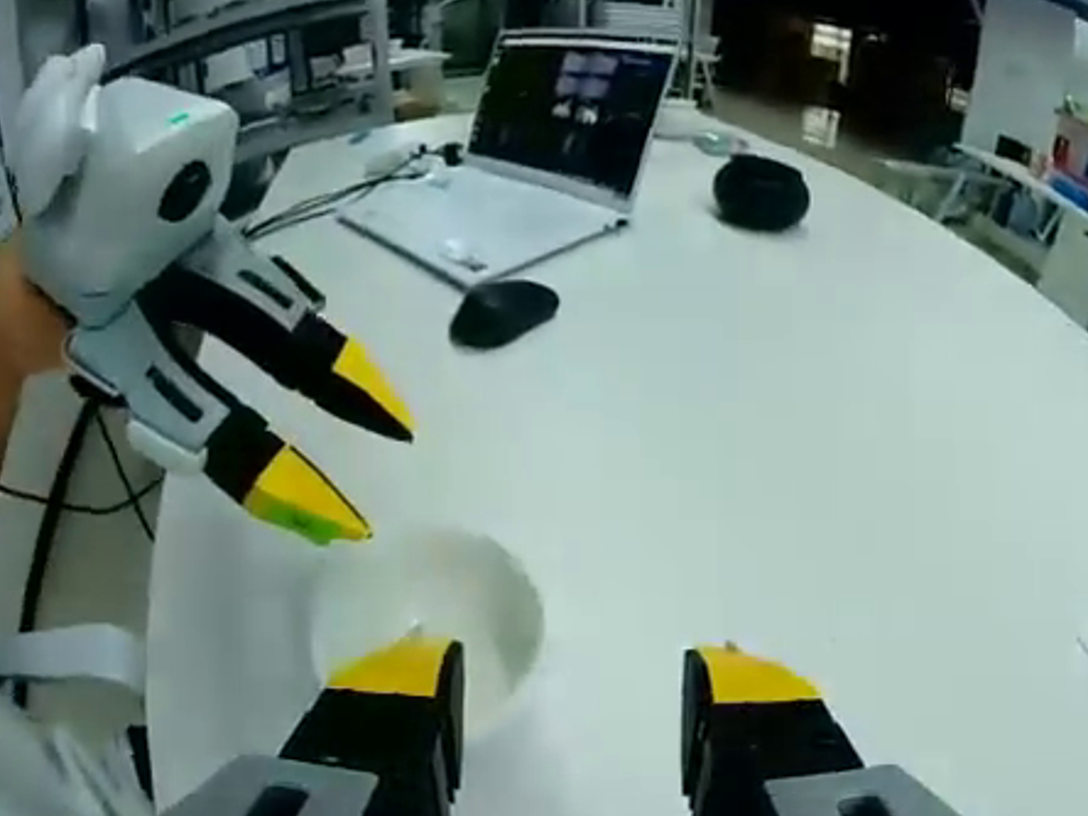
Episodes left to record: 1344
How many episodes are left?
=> 1344 episodes
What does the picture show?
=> Two grippers with yellow and black fingertips are over a white table that holds a white bowl, an open laptop, a black mouse and a small round black object.
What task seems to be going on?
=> Handling a bowl with grippers
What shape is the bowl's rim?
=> Round
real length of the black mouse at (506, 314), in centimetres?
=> I make the black mouse at (506, 314) about 8.6 cm.
